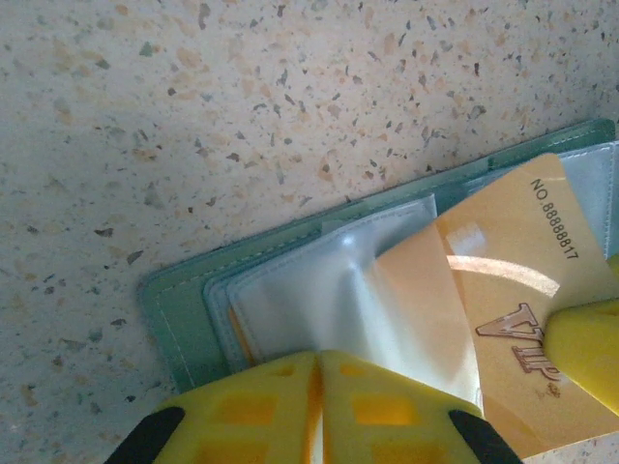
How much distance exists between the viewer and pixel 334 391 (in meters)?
0.07

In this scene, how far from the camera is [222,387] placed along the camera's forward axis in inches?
2.78

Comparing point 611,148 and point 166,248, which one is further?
point 611,148

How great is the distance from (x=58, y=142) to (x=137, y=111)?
0.051 ft

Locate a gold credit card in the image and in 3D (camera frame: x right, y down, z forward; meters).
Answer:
(522,242), at (0.054, 0.003, 0.095)

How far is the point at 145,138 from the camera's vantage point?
0.08 m

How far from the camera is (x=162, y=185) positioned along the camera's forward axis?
0.08 meters

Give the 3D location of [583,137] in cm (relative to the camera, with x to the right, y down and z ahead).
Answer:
(9.6, -3.3, 13.0)

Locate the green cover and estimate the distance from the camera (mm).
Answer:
(179, 304), 83 mm

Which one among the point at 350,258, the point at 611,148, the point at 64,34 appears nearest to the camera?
the point at 64,34

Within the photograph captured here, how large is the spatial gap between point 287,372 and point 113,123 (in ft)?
0.20

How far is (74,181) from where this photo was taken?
0.07 metres

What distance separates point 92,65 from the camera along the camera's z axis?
7.1cm

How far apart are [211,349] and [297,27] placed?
0.08m

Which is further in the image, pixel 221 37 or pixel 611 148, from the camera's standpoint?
pixel 611 148

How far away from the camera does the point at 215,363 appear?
8.7 cm

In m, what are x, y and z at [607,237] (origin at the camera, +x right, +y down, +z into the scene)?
(0.103, 0.002, 0.128)

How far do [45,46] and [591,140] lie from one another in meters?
0.16

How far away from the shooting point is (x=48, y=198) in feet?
0.23
